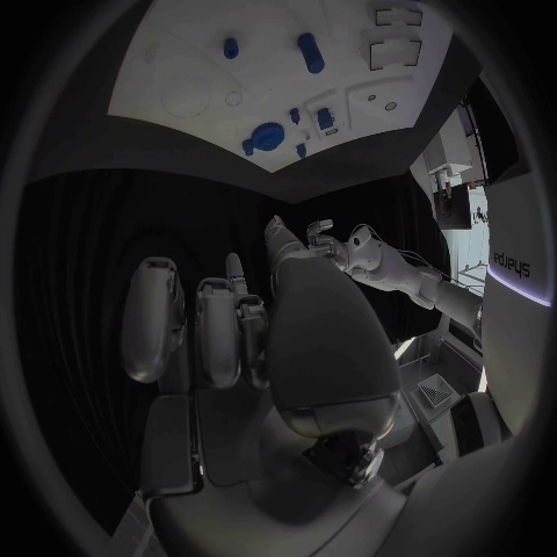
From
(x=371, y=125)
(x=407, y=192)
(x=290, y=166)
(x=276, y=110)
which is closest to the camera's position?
(x=276, y=110)

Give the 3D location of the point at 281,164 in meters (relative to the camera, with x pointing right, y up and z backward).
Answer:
(0.018, 0.244, -0.375)

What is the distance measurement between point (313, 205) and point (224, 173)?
30.20 inches

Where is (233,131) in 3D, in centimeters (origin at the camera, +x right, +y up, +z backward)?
(-6.9, 20.0, -21.6)

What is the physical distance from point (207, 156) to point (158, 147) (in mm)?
102

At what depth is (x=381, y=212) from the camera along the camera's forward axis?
100.7 centimetres

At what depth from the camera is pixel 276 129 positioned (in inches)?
8.80

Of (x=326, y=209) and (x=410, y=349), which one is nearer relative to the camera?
(x=326, y=209)

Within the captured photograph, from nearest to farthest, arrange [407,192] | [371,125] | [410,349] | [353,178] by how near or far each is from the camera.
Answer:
1. [371,125]
2. [353,178]
3. [407,192]
4. [410,349]

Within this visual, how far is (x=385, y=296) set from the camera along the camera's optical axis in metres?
1.070

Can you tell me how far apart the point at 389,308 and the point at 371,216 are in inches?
24.32

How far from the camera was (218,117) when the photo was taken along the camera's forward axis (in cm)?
17.6

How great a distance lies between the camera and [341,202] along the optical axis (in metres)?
0.989

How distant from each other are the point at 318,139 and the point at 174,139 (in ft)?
0.940

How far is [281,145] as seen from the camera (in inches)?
11.47

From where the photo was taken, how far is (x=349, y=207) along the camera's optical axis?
0.994m

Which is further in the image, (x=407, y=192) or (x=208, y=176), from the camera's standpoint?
(x=407, y=192)

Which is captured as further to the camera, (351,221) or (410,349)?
(410,349)

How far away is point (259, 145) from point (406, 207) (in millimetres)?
1427

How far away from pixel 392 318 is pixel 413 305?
280mm

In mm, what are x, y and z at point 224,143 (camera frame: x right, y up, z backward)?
(-92, 199, -238)

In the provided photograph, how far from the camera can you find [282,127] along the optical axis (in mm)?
232

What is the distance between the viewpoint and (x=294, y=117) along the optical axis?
0.651 ft
